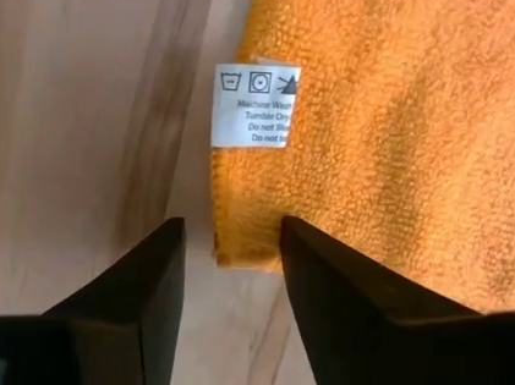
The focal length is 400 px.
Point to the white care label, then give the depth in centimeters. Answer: (255, 104), 9.9 cm
